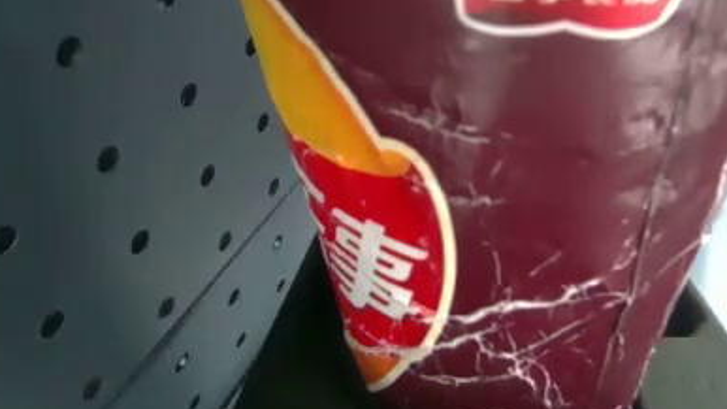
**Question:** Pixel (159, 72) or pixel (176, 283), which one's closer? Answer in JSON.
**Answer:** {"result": "pixel (159, 72)"}

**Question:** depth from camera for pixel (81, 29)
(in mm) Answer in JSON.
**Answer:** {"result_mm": 111}

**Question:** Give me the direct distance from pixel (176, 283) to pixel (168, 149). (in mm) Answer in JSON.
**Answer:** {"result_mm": 39}

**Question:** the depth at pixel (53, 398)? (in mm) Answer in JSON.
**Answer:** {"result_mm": 137}

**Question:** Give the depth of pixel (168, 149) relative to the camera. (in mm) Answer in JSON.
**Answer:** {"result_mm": 144}

